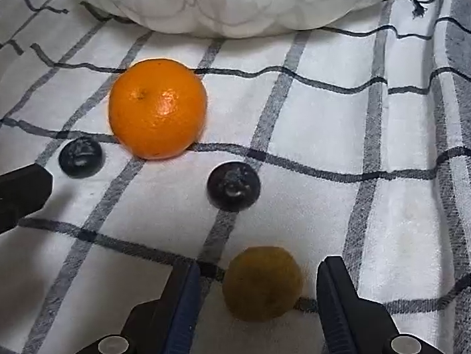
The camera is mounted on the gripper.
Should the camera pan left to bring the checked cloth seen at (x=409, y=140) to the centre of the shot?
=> no
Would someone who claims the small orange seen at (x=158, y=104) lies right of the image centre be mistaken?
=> yes
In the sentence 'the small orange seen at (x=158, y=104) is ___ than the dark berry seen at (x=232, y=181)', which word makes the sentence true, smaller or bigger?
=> bigger
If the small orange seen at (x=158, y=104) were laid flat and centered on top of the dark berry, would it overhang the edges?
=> yes
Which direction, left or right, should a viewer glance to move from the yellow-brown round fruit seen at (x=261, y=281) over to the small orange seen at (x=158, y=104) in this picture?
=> left
